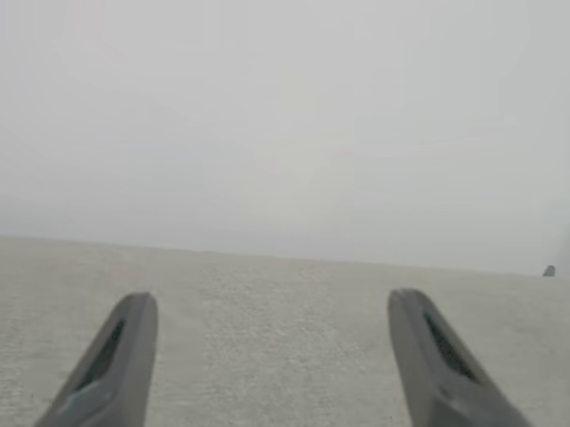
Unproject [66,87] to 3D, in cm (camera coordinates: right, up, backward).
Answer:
(-16.3, 9.4, -43.4)

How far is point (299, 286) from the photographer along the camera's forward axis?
355 millimetres

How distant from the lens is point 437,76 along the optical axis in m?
0.55

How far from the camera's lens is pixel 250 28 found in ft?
1.52

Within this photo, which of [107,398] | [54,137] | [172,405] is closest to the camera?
[107,398]

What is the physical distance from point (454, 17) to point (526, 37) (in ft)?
0.30

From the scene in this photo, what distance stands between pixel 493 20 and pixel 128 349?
0.54 metres

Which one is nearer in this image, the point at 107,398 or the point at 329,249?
the point at 107,398

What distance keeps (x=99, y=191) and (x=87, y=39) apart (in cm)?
12.5

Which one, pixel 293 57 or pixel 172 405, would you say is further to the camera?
pixel 293 57

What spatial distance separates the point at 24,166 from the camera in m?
0.45

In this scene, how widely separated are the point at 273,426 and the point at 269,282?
0.382 feet

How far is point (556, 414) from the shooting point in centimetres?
30.1

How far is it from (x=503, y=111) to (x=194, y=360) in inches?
18.24

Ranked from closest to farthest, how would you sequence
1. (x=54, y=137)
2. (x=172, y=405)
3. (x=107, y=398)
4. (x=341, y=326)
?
1. (x=107, y=398)
2. (x=172, y=405)
3. (x=341, y=326)
4. (x=54, y=137)

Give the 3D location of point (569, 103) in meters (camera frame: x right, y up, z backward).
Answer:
(0.308, 0.120, -0.634)

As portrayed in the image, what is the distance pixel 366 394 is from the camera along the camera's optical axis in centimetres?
27.7

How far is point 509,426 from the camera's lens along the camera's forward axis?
0.242 feet

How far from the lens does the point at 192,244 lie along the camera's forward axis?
1.783 ft

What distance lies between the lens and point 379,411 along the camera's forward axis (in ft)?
0.88

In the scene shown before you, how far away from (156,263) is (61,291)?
6.2 cm

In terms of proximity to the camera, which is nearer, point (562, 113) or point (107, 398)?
point (107, 398)

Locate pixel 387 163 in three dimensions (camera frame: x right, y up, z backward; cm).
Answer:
(10.3, 5.1, -58.5)
